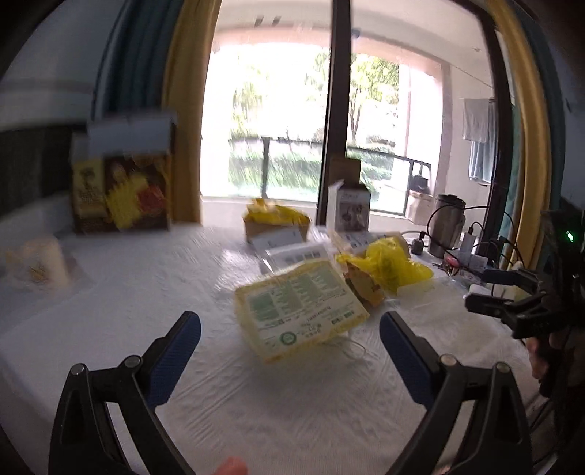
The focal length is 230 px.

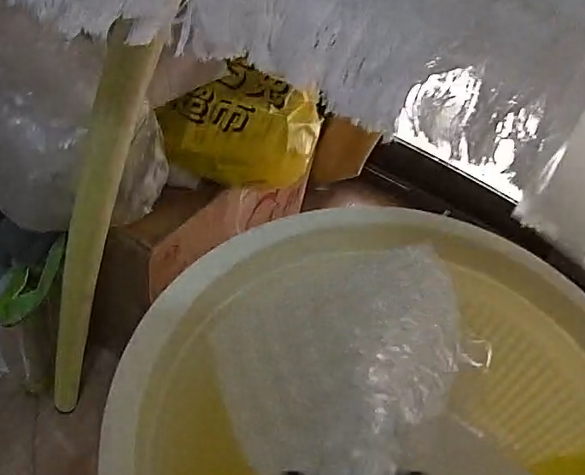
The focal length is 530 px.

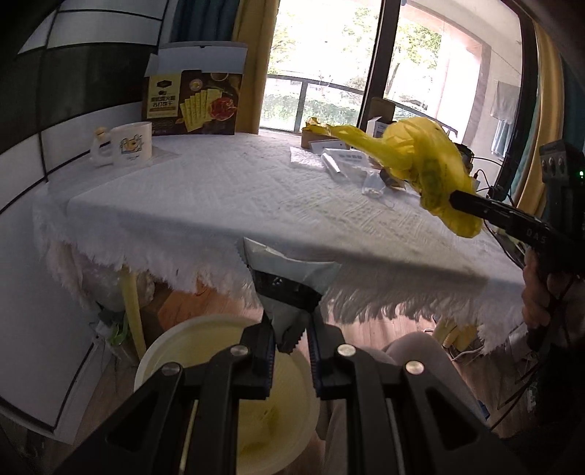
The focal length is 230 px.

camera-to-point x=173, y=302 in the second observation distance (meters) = 0.19
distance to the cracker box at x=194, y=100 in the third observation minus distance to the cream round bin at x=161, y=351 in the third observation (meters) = 0.30
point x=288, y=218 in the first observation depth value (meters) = 0.54
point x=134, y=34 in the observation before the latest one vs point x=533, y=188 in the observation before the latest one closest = point x=533, y=188 in the observation before the latest one
